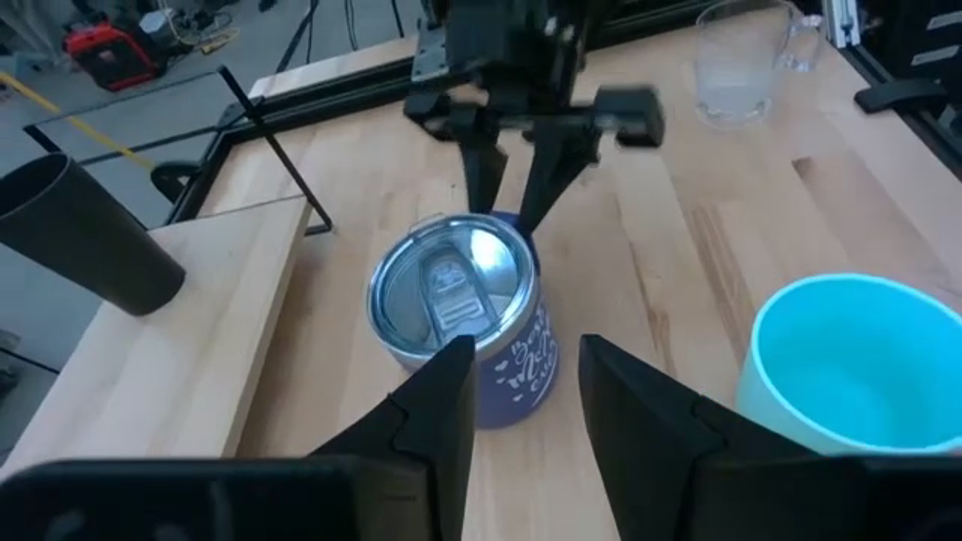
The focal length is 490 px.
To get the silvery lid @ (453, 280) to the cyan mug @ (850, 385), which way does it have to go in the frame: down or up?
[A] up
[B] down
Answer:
B
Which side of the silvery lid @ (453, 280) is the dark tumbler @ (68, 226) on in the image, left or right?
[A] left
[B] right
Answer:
A
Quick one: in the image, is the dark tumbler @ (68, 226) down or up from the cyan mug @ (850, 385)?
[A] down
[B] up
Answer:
B
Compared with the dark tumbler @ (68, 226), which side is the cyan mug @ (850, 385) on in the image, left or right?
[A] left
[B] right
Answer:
B
